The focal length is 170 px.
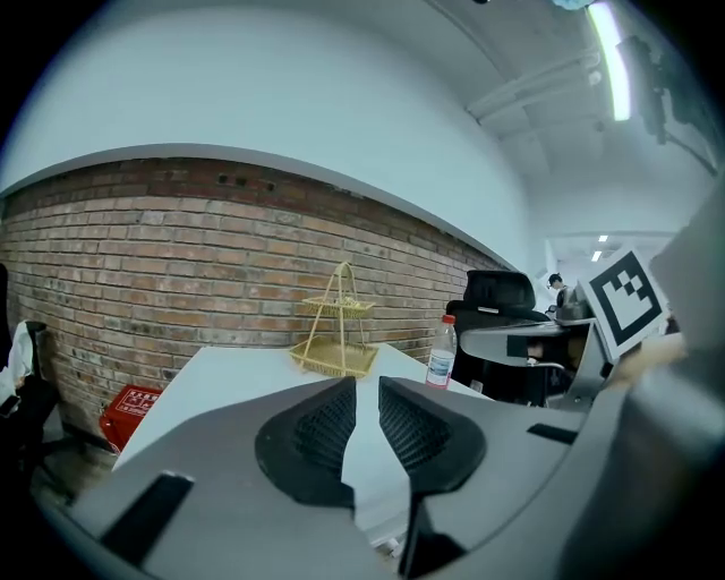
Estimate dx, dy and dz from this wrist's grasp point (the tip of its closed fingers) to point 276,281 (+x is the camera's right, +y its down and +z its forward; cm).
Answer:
(-33.7, -9.5, 49.1)

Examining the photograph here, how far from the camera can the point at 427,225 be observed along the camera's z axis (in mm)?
947

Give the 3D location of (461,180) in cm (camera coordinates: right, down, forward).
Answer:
(61.7, -71.6, 89.9)

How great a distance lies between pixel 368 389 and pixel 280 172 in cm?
82.6

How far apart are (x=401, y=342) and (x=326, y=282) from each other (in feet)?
1.72

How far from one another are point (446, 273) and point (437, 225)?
324 mm

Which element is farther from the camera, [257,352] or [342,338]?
[257,352]

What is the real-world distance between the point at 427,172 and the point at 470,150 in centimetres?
71.0

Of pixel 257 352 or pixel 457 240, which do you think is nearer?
pixel 257 352

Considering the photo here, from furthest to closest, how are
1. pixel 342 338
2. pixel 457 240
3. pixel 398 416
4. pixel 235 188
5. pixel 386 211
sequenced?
1. pixel 457 240
2. pixel 386 211
3. pixel 235 188
4. pixel 342 338
5. pixel 398 416

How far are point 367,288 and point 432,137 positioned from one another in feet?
3.14

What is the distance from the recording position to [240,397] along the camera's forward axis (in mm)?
304

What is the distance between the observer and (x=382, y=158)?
622mm

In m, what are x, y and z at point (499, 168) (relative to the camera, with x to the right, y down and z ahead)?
(1.344, -1.250, 1.235)

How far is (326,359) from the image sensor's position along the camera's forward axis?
54.5 cm

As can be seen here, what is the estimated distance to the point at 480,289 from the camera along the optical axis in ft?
2.25

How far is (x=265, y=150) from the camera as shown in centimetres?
41.8

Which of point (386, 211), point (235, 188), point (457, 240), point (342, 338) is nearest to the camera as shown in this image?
point (342, 338)

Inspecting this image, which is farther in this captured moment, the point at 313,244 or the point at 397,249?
the point at 397,249

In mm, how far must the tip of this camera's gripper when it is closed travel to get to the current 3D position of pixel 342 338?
341

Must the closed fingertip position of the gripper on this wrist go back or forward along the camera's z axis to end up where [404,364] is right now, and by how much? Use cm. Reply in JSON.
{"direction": "forward", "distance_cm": 50.9}

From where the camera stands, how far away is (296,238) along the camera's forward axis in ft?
2.04

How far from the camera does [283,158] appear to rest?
45.8 centimetres

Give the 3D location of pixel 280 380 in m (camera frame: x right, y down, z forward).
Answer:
(-0.229, 0.238, 0.411)

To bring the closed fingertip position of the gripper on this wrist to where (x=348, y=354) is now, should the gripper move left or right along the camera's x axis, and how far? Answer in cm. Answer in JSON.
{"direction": "left", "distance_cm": 6.8}

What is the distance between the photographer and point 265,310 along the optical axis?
58.8cm

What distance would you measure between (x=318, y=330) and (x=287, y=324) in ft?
0.43
